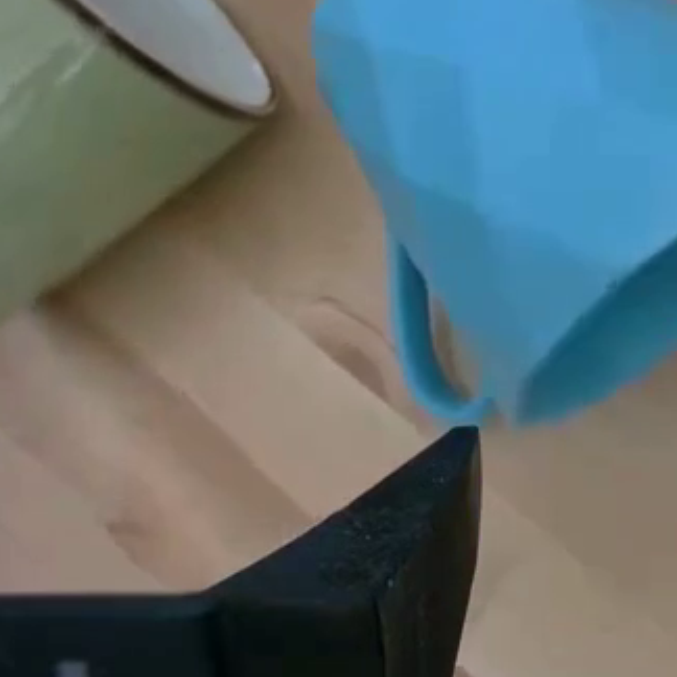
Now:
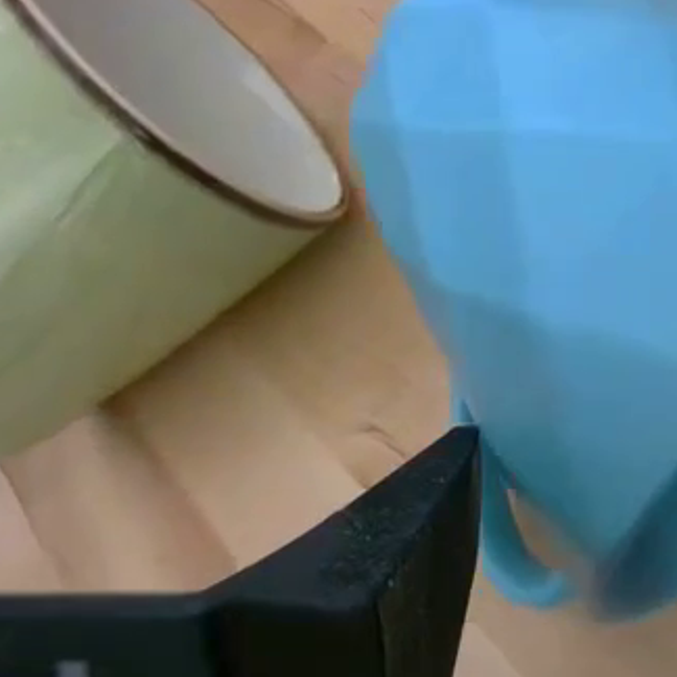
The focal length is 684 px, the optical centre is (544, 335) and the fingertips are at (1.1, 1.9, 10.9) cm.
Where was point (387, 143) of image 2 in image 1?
[353, 53]
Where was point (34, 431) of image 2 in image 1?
out of view
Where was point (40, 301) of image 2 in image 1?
[8, 193]
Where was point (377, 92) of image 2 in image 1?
[341, 9]
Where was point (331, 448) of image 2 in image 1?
[287, 316]
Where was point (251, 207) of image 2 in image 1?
[201, 99]
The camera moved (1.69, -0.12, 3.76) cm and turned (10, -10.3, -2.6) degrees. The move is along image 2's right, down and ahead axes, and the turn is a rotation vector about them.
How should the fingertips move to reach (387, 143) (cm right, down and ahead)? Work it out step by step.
Same point in image 1: (353, 53)
Lens distortion: small
With the camera's turn undone = (353, 53) rotated by (-10, 10.3, 2.6) degrees = (496, 186)
Shift in x = 496 - 387 = 109 px
Pixels from centre = 496 - 544 = -48 px
Depth = (focal length × move right - pixels from centre × move ahead) / shift = (684 × 1.69 - (-48) × 3.76) / 109 = (1155.96 - (-180.48)) / 109 = 1336.44 / 109 = 12.3 cm
Right of the camera = (x - centre x) × depth / focal length = (387 - 544) × 12.3 / 684 = -2.8 cm
Down from the camera = (y - centre y) × depth / focal length = (143 - 335) × 12.3 / 684 = -3.5 cm
From the fingertips = (right, down, depth) - fingertips = (-2.8, -3.5, 12.3) - (1.1, 1.9, 10.9) = (-3.9, -5.4, 1.4) cm
Between the fingers? no
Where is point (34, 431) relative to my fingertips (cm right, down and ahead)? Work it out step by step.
Same point in image 1: out of view, so can't triangulate
Depth by eye ≈ 18.3 cm
Right of the camera ≈ -13.8 cm
Down from the camera ≈ 2.6 cm
From the fingertips = (right, down, depth) - fingertips = (-13.8, 2.6, 18.3) - (1.1, 1.9, 10.9) = (-14.9, 0.7, 7.4) cm
Between the fingers? no
